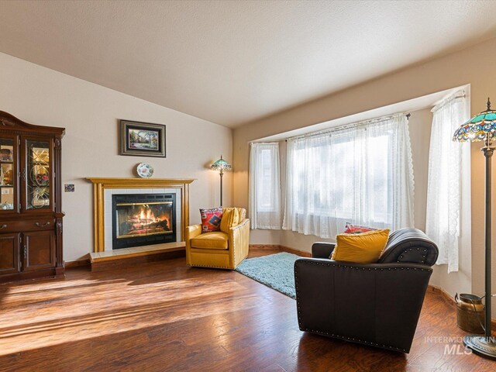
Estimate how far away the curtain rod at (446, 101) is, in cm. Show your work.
Opposite edges: (431, 109), (466, 93)
Physical size ≈ 41.1 cm
Apparent size = sqrt((466 - 431)^2 + (109 - 93)^2) = 38 px
Focal length ≈ 270 px
Depth = focal length * physical size / apparent size = 270 * 41.1 / 38 = 292.0 cm
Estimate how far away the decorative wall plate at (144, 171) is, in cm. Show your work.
Opposite edges: (135, 170), (153, 170)
Physical size ≈ 32.1 cm
Apparent size = 153 - 135 = 18 px
Depth = focal length * physical size / apparent size = 270 * 32.1 / 18 = 481.5 cm
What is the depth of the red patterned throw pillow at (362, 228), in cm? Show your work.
Opposite edges: (345, 223), (376, 230)
Physical size ≈ 32.8 cm
Apparent size = sqrt((376 - 345)^2 + (230 - 223)^2) = 32 px
Depth = focal length * physical size / apparent size = 270 * 32.8 / 32 = 276.8 cm
